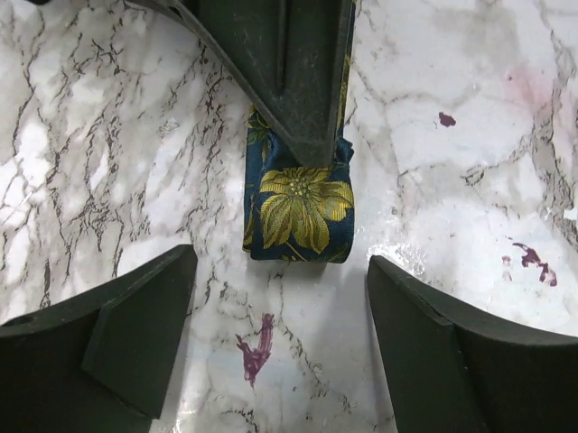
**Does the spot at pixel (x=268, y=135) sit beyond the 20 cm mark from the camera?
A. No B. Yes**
A. No

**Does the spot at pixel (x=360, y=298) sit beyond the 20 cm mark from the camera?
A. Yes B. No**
B. No

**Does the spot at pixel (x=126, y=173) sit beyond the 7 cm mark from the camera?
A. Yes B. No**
A. Yes

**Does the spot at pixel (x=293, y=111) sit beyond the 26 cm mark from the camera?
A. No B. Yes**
A. No

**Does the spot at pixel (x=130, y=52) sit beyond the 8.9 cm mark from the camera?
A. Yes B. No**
A. Yes

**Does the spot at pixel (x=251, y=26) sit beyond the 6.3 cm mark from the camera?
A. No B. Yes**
B. Yes

